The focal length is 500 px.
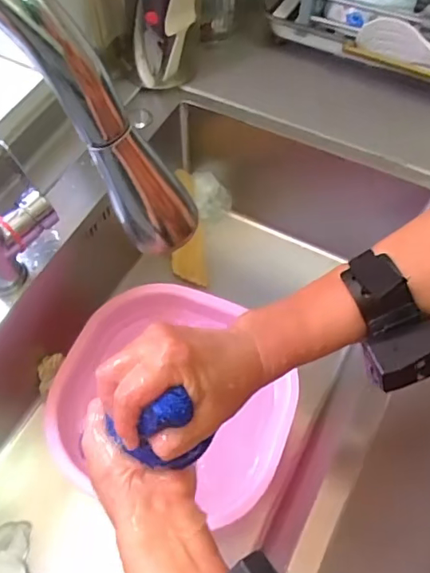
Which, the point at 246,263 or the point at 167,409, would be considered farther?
the point at 246,263

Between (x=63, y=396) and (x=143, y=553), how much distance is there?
296mm

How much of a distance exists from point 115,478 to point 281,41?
2.156 feet

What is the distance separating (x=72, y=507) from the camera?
608 millimetres

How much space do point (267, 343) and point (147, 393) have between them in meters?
0.096

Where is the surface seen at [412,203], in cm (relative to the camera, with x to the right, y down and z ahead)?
(27.5, -11.8, 74.6)

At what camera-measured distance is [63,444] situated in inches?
22.23

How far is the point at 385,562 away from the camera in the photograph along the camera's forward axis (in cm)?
44.3

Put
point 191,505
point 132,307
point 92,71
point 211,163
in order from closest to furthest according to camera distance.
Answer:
point 92,71, point 191,505, point 132,307, point 211,163

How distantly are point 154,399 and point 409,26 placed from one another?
0.559 m

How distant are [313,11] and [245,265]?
0.382 meters

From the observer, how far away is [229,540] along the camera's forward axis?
598mm

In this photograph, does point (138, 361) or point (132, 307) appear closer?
point (138, 361)

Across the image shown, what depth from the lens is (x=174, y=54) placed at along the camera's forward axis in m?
0.677

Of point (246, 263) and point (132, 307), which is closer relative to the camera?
point (132, 307)

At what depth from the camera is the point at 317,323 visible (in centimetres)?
37.2

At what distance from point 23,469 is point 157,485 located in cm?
34.3

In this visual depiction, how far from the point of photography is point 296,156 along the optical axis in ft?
2.810

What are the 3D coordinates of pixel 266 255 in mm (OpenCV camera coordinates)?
(81, -52, 853)

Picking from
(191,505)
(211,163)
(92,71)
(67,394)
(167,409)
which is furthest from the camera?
(211,163)

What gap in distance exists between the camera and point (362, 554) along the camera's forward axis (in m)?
0.446

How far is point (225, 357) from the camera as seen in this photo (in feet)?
1.179

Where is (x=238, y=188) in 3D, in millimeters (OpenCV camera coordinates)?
(35, -158, 818)
